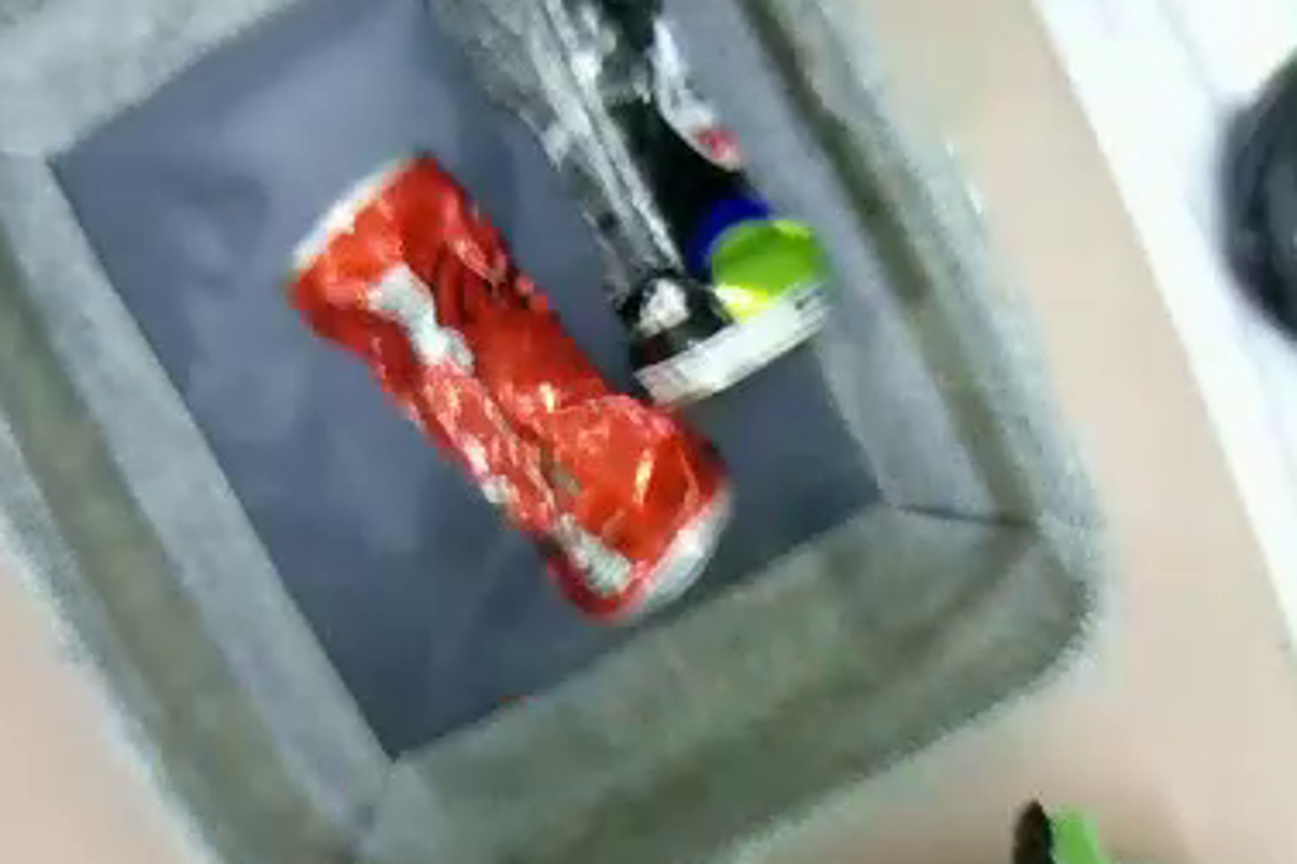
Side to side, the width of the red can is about 4.2 cm.
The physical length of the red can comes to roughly 12.4 cm.
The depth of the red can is 29.9 cm.
